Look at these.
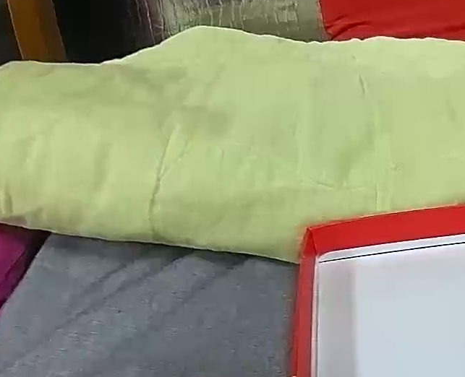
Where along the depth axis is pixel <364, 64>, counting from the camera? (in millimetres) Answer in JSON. {"result_mm": 440}
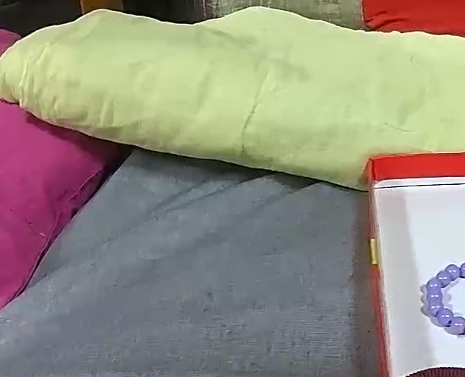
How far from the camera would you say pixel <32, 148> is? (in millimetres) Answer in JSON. {"result_mm": 417}
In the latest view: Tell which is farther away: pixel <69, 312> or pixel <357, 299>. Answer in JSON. {"result": "pixel <69, 312>"}
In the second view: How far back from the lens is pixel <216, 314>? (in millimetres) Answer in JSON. {"result_mm": 267}
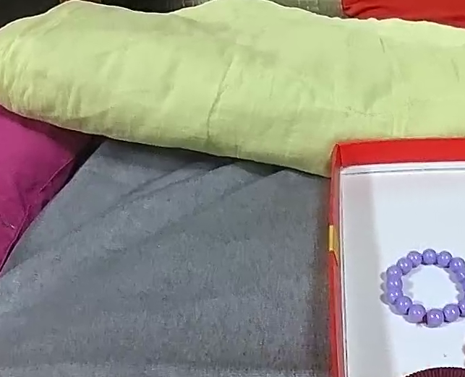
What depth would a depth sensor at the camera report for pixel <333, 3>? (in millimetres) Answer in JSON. {"result_mm": 874}
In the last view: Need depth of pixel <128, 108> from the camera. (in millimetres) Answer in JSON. {"result_mm": 378}
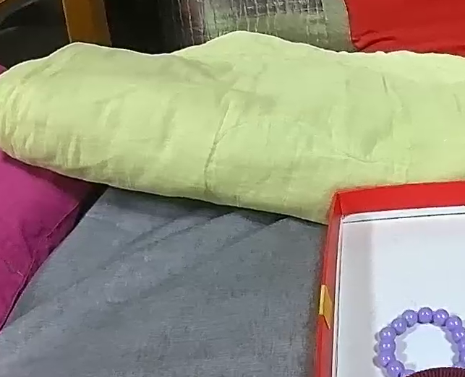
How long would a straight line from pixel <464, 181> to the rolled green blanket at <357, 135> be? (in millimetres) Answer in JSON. {"result_mm": 94}
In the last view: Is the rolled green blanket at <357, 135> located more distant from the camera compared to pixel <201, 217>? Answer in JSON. {"result": false}
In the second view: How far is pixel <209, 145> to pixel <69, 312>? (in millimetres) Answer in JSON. {"result_mm": 177}
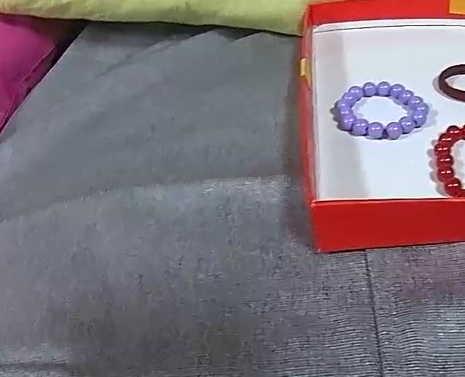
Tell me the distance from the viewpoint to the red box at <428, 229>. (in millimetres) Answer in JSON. {"result_mm": 175}
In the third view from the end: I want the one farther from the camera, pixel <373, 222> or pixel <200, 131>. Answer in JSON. {"result": "pixel <200, 131>"}
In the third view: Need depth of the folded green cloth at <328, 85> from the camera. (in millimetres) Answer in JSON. {"result_mm": 361}
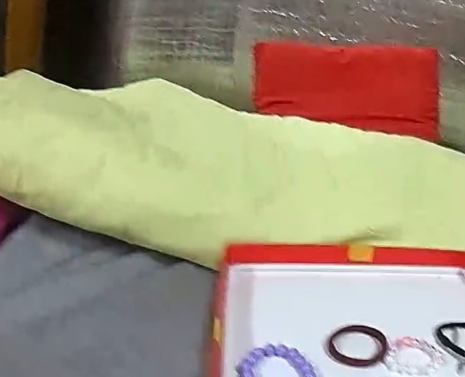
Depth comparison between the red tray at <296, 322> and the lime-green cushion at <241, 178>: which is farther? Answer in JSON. {"result": "lime-green cushion"}
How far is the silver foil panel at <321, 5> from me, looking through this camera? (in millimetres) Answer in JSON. {"result_mm": 934}
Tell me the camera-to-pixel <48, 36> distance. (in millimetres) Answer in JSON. {"result_mm": 861}
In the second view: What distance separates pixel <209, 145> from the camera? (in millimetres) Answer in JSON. {"result_mm": 384}
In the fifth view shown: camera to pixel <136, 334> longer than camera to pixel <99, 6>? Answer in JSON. {"result": false}
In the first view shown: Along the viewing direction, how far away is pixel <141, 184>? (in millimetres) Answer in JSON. {"result_mm": 299}
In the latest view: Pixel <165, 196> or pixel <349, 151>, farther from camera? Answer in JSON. {"result": "pixel <349, 151>"}
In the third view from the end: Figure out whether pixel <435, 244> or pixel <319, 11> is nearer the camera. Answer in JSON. {"result": "pixel <435, 244>"}
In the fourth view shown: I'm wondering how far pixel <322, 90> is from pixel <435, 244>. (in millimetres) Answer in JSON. {"result_mm": 184}
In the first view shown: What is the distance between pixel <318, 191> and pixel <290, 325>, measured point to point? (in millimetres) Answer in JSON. {"result_mm": 87}
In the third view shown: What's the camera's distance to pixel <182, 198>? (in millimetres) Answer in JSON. {"result_mm": 375}
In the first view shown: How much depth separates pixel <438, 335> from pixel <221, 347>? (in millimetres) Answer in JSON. {"result_mm": 47}
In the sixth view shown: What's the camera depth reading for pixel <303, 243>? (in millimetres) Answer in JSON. {"result_mm": 437}
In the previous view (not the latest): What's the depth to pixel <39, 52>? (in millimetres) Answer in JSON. {"result_mm": 445}
